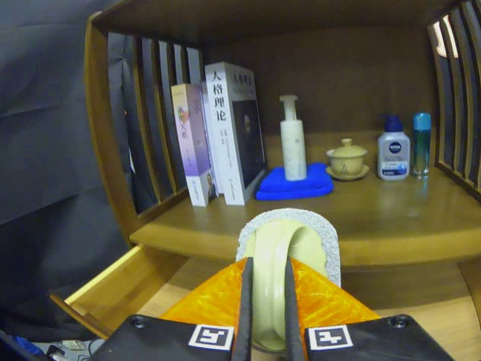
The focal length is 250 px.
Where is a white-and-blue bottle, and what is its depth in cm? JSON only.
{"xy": [392, 142], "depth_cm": 41.8}
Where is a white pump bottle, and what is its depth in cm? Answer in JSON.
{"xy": [293, 136], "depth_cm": 45.4}
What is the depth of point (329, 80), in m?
0.51
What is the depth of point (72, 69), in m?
0.63
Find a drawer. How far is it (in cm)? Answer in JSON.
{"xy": [130, 287], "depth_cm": 27.7}
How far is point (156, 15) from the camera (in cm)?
29.3
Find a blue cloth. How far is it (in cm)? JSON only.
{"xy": [276, 190], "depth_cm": 42.2}
